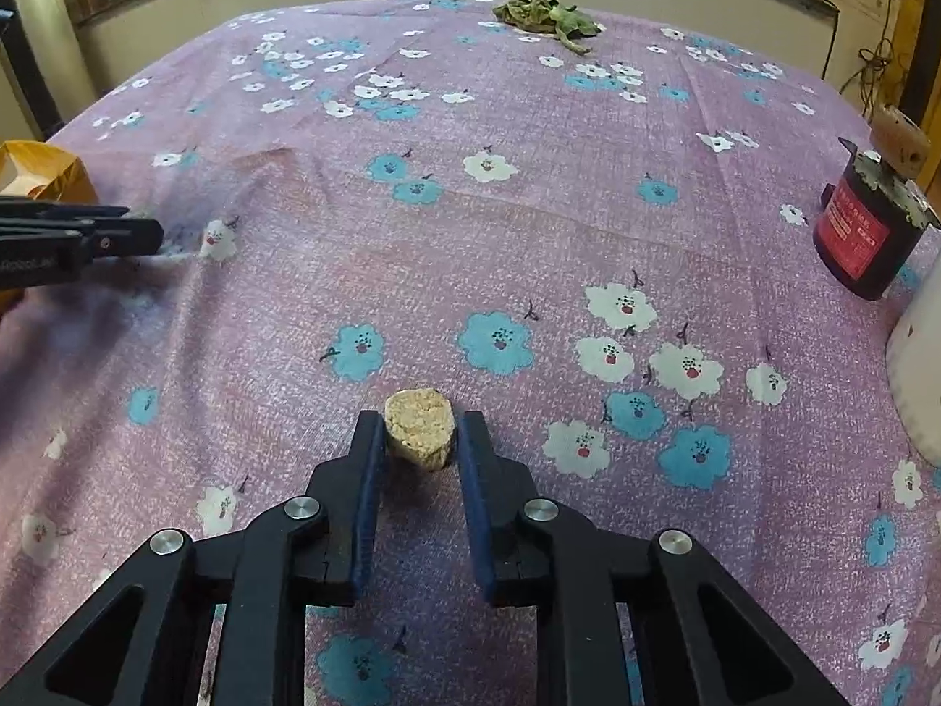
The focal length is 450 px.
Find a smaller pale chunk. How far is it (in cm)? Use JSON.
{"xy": [420, 429], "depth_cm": 11.8}
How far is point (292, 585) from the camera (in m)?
0.062
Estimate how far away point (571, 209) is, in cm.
18.8
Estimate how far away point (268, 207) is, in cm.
20.6
